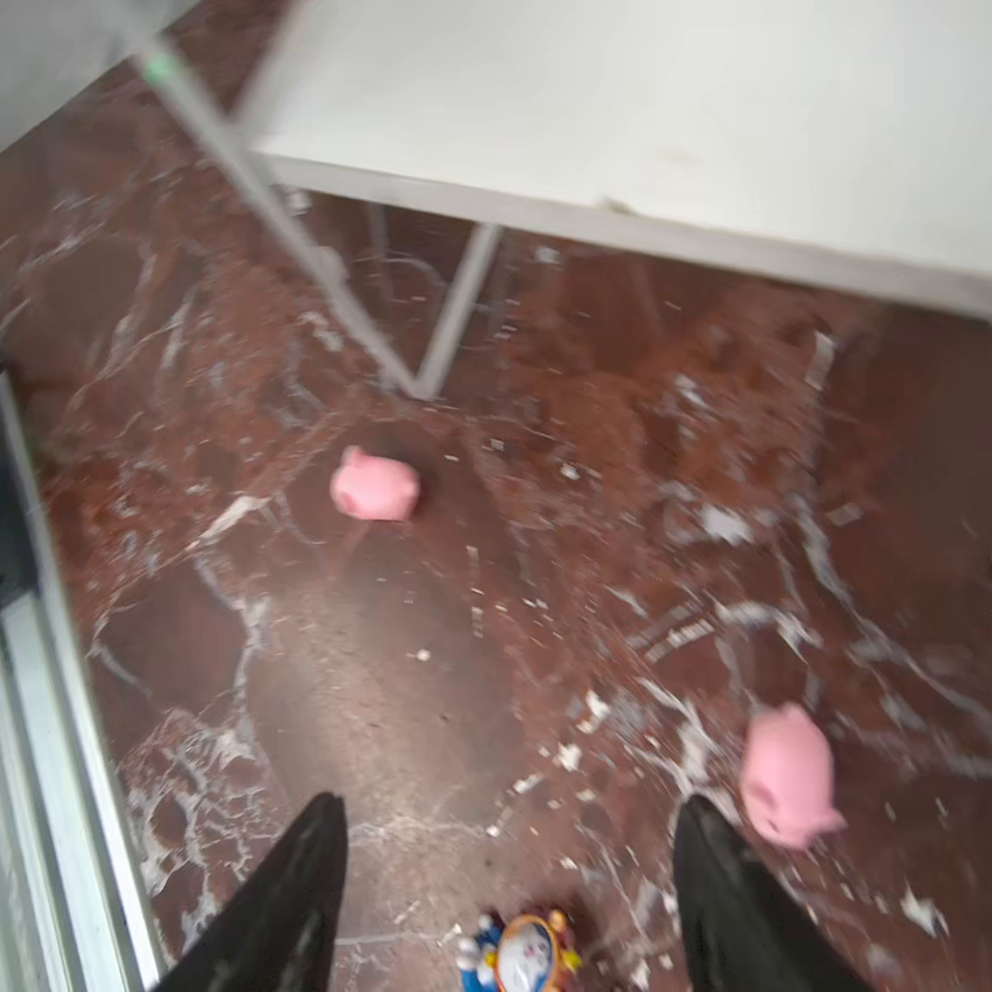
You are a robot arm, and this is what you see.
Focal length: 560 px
**If a gradient fades the image to black at its top edge, which of the blue cartoon figurine or the pink pig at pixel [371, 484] would be dimmed more?**
the pink pig

**If this photo were rotated 180 degrees, which side of the blue cartoon figurine would the pink pig be on: left or right?**
right

**To widen the gap between the blue cartoon figurine and the pink pig, which way in the picture should the blue cartoon figurine be slid, right or left?**
right

